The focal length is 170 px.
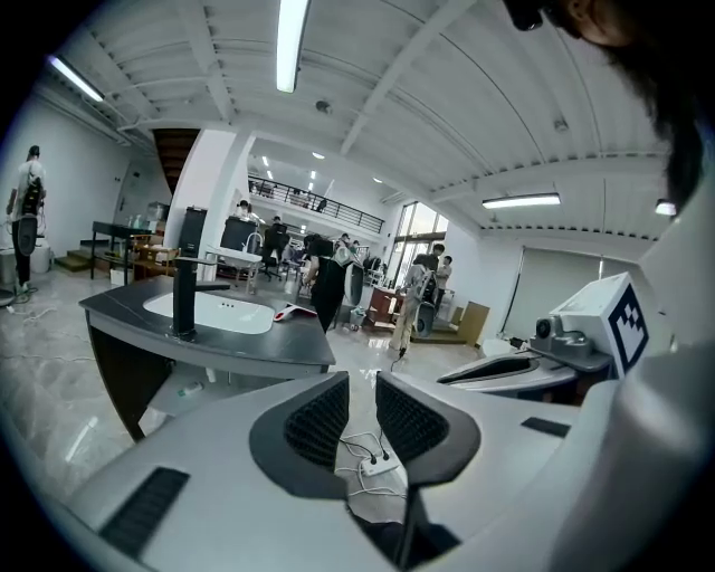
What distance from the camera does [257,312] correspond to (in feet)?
1.942

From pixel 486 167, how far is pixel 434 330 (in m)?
3.016

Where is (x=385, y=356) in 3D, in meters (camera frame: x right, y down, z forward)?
(0.342, 0.898, 2.089)

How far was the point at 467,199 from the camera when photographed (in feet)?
8.709

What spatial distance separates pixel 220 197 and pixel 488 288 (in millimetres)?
5245

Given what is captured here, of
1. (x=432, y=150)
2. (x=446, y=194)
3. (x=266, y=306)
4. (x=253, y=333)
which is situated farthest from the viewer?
(x=446, y=194)

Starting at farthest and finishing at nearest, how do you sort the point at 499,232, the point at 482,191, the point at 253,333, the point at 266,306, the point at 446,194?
the point at 499,232 > the point at 446,194 > the point at 482,191 > the point at 266,306 > the point at 253,333

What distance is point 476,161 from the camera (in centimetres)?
164.7

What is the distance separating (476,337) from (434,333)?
1.123m

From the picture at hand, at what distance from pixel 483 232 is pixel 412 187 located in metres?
2.369

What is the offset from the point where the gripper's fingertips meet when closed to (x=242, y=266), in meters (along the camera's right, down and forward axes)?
(-1.549, -0.339, 1.856)

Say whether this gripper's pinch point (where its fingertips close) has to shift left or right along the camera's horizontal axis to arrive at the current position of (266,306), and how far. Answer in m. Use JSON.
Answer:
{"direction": "left", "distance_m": 0.401}

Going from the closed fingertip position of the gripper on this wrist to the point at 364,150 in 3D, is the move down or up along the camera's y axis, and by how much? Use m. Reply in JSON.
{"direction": "up", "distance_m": 2.220}

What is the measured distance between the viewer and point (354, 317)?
274.3 centimetres

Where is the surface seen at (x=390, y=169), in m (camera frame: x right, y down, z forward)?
(0.520, -2.009, 2.483)

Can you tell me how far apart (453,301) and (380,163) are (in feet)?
11.845

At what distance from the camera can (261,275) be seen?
320.6cm

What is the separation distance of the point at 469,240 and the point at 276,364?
4.942 meters

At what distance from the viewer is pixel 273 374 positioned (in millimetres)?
347

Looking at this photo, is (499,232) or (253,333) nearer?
(253,333)

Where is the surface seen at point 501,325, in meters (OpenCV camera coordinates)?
(3.043, 0.813, 2.968)

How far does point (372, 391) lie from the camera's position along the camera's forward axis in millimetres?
1382

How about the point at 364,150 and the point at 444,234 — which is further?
the point at 444,234

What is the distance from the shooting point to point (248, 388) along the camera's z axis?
755 millimetres

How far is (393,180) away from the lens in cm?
255.2

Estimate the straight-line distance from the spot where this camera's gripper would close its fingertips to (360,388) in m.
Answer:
1.551

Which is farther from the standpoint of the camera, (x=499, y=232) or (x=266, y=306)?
(x=499, y=232)
